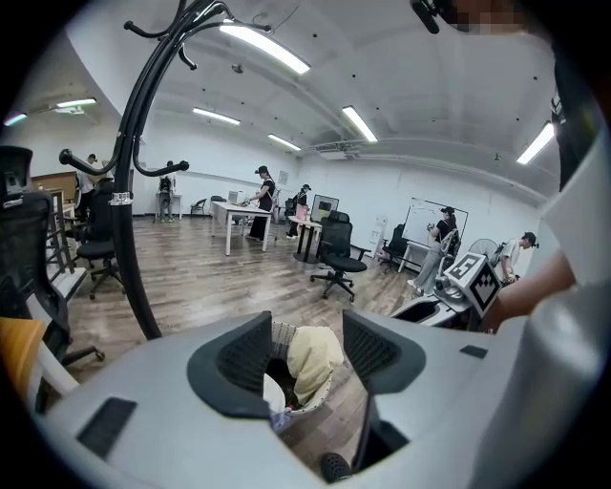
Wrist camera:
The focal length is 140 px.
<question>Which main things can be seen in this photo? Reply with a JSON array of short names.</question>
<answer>["coat rack", "office chairs", "tables", "people", "basket", "cloth", "whiteboard", "fan", "ceiling lights", "gripper"]</answer>
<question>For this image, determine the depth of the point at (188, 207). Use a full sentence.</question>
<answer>The distance between the lens and the point at (188, 207) is 3.8 m.</answer>
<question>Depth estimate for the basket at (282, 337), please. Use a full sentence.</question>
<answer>The camera sees the basket at (282, 337) at a depth of 0.7 m.</answer>
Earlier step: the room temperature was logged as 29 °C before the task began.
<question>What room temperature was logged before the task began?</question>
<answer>The room temperature was logged as 29 °C.</answer>
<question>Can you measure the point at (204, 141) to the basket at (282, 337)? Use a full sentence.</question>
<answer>The segment joining the point at (204, 141) and the basket at (282, 337) has a length of 5.4 m.</answer>
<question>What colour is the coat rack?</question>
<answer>Black</answer>
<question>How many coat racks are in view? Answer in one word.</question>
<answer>One</answer>
